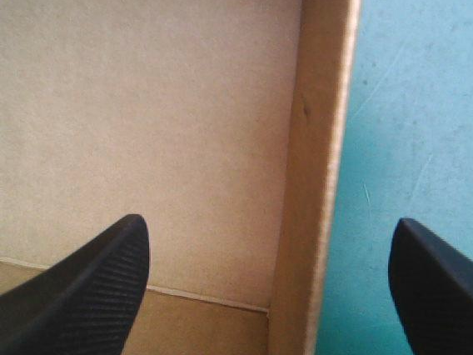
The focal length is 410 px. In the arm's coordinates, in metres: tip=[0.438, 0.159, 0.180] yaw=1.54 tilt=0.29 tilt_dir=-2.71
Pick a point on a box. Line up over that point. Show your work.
Box: pixel (175, 87)
Where the gripper would land: (288, 189)
Offset right in the picture ≈ -0.061 m
Offset up in the picture ≈ 0.047 m
Picture right, in the arm's axes = (cos(yaw), sin(yaw)) = (cos(1.54), sin(1.54)) = (0.031, 1.000)
Picture up, in the arm's axes = (-sin(yaw), cos(yaw)) = (-1.000, 0.031)
Move = offset right · picture right + offset up · picture up = -0.061 · (0.031, 1.000) + 0.047 · (-1.000, 0.031) = (-0.049, -0.060) m
Goal = tip + move = (0.438, 0.159) + (-0.049, -0.060) = (0.389, 0.099) m
Length of the move = √((-0.049)² + (-0.060)²) = 0.077 m
Lined up to begin with (within 0.02 m)? 0.077 ≥ 0.02, so no
